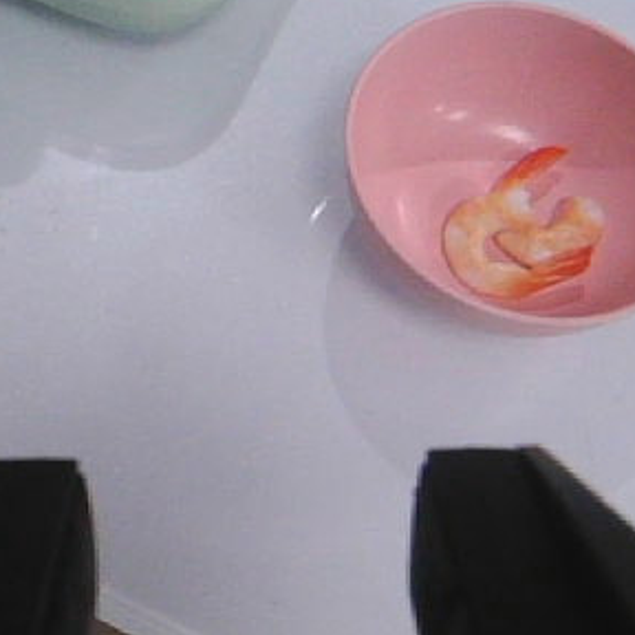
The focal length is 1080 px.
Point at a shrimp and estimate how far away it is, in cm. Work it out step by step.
Position in the image: (550, 254)
Opposite edges: (455, 274), (580, 197)
Apparent size = sqrt((580 - 455)**2 + (274 - 197)**2) = 147 px
Actual size ~ 6.0 cm
Distance = focal length * actual size / apparent size = 1080 * 6.0 / 147 = 44.1 cm
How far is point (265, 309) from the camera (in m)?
0.41
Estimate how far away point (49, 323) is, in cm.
40.4
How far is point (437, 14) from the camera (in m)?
0.41
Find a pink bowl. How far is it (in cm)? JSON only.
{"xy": [481, 84], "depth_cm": 43.4}
